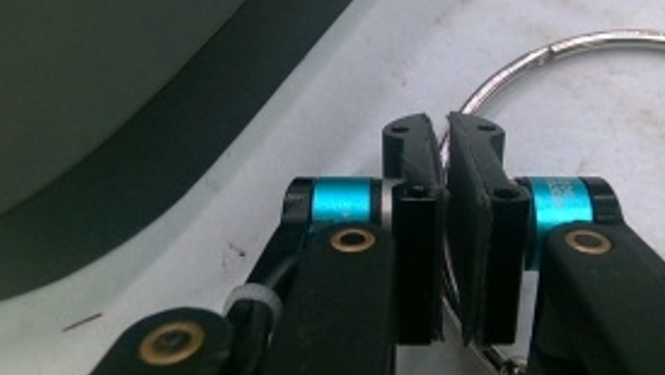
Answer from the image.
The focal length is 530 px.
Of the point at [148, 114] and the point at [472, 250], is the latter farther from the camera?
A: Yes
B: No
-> B
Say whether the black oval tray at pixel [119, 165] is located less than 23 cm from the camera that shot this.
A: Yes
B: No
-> A
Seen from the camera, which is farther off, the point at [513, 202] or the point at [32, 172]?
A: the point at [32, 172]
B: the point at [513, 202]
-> A
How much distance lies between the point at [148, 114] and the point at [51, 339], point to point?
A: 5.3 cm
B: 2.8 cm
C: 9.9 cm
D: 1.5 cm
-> A
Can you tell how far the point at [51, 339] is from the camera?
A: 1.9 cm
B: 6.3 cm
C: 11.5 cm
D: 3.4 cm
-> C
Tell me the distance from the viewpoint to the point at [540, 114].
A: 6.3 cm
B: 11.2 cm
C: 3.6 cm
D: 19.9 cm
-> B
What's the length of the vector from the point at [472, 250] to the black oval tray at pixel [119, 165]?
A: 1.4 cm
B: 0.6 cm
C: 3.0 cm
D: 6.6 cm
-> D
